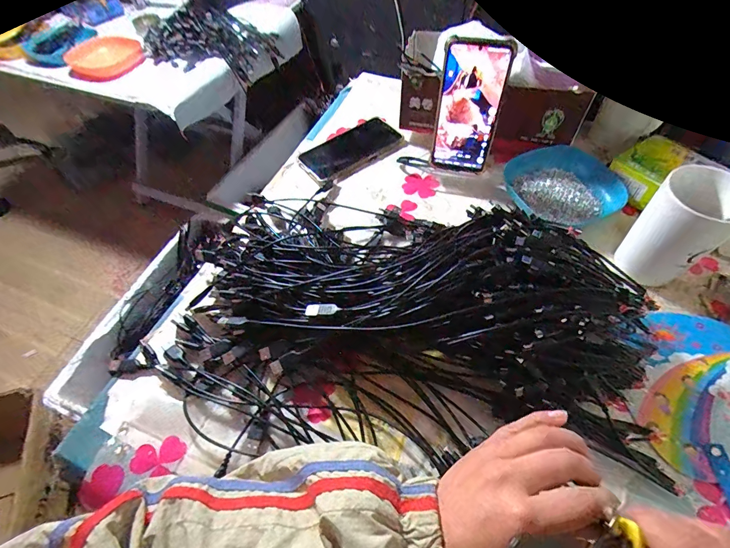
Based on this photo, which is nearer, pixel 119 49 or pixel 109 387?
pixel 109 387

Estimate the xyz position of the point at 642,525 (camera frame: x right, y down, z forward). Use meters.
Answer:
(0.148, 0.134, 0.201)

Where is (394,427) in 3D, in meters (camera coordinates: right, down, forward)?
(0.029, 0.149, 0.370)

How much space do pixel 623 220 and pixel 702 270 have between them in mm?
101

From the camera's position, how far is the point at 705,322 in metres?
0.408

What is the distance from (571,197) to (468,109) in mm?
186

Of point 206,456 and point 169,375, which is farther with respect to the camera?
point 169,375

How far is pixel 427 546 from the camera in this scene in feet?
0.794

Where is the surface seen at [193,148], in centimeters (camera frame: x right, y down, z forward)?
(-41.0, -30.0, 90.8)

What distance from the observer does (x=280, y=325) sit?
15.37 inches

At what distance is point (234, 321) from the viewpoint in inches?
15.93

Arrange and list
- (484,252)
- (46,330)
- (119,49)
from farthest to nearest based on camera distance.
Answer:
(46,330) > (119,49) > (484,252)

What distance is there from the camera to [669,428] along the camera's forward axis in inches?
14.08

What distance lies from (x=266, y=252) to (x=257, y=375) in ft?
0.435

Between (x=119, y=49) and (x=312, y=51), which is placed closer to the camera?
(x=119, y=49)

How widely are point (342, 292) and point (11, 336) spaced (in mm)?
1179

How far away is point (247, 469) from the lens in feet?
1.075

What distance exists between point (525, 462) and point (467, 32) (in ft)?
1.703

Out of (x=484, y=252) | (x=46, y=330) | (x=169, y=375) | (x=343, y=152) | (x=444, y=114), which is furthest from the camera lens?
(x=46, y=330)

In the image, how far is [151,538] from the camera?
26.3cm

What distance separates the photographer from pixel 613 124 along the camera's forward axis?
1.862 ft

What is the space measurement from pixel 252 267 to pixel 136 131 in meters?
0.756

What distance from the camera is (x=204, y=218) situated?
0.882m
